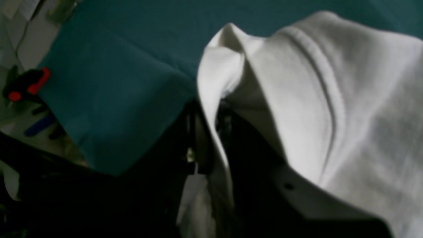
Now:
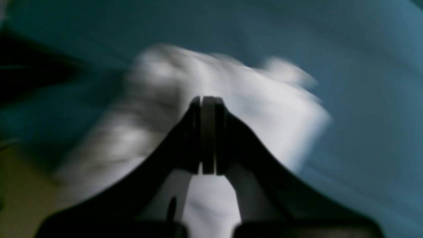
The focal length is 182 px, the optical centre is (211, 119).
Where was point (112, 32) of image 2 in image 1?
[182, 34]
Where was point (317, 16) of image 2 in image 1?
out of view
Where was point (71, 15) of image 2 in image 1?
[145, 22]
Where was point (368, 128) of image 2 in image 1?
out of view
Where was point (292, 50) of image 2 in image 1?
out of view
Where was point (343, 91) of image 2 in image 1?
out of view
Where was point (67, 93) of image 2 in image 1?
[136, 111]
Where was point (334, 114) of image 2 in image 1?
out of view
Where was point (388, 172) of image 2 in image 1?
out of view
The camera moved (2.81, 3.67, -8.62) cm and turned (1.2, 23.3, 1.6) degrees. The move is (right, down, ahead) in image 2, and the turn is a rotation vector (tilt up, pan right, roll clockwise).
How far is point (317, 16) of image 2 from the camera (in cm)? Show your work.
In image 1: out of view, so can't triangulate
Depth ≈ 29.9 cm
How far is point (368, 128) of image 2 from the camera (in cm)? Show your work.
In image 1: out of view, so can't triangulate
Depth ≈ 24.7 cm
